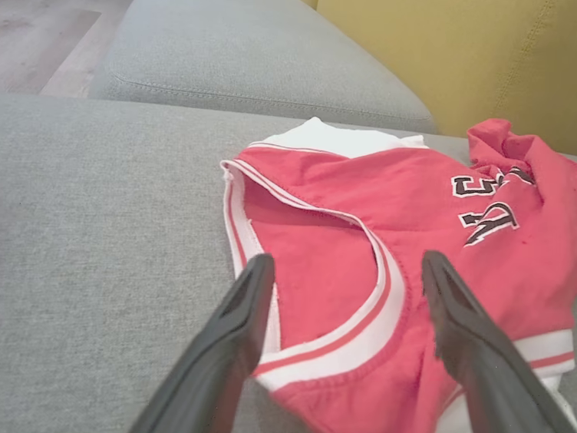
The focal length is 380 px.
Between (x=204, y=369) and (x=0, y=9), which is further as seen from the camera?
(x=0, y=9)

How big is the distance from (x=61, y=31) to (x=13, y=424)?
198.0 centimetres

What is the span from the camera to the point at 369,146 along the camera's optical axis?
338 mm

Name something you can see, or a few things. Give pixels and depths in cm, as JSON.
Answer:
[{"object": "yellow cushion", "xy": [491, 31], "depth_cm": 59.8}]

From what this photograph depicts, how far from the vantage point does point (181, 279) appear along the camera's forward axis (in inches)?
7.81

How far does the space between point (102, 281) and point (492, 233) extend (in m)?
0.21

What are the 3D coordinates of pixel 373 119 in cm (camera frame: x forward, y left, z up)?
(62.1, -14.2, 16.3)

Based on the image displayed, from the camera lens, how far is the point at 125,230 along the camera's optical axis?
0.22 metres

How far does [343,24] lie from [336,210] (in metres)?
1.14

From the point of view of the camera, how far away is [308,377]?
0.13 meters

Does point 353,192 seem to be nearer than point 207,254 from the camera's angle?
No

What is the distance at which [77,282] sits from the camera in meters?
0.19

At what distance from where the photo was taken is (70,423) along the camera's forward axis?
0.466ft

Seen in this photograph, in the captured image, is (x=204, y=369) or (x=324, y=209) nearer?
(x=204, y=369)

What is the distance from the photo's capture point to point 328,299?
0.615 ft

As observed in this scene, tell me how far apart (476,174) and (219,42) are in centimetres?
51.3

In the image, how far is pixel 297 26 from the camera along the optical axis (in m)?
0.88

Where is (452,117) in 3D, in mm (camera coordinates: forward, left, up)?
(688, -313, 192)
